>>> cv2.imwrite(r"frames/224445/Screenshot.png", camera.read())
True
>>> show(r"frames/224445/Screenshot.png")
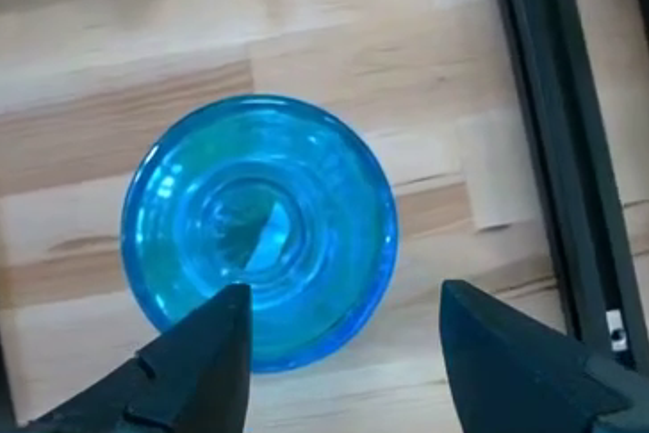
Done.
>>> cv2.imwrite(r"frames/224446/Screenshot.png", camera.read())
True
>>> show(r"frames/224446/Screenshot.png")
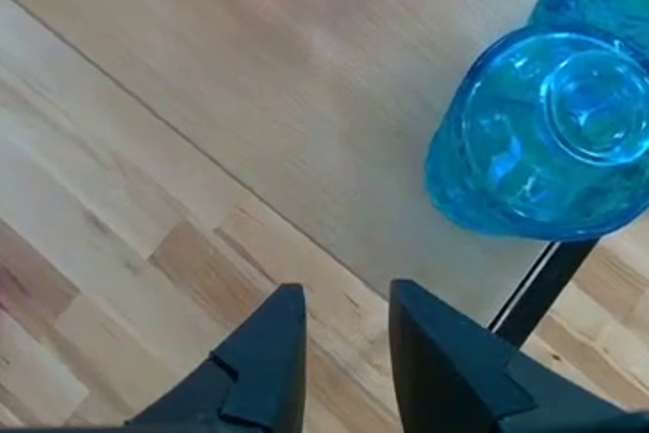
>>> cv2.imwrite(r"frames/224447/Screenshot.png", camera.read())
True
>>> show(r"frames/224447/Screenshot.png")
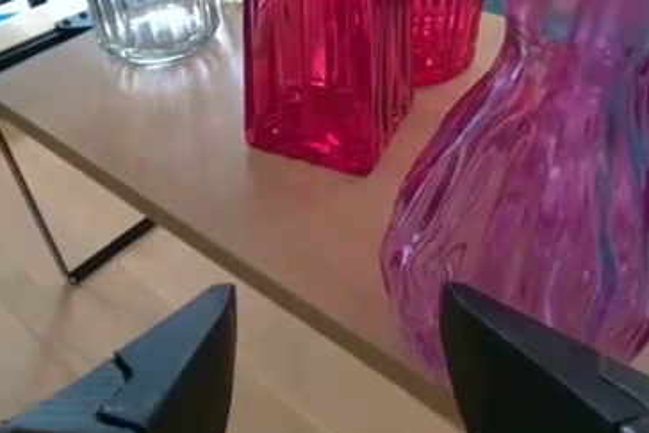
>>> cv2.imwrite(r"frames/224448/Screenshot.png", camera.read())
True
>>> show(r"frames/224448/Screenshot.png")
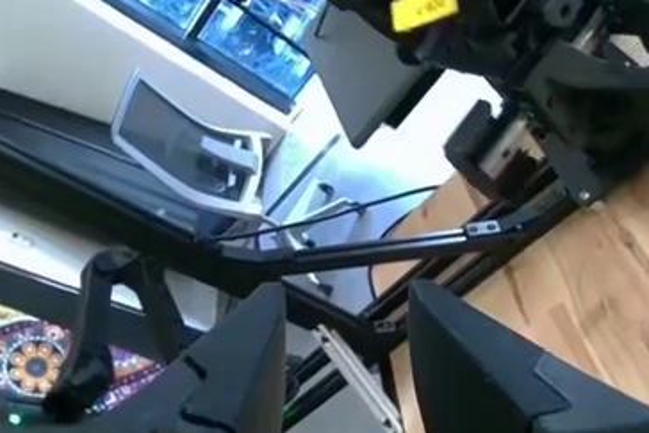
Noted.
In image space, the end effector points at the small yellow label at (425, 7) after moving up.
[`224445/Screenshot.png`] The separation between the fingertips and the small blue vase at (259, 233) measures 1.5 in.
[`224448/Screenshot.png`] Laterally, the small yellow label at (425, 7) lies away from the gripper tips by 2.5 in right.
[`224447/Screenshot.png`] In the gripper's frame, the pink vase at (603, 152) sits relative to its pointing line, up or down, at 1.1 in up.
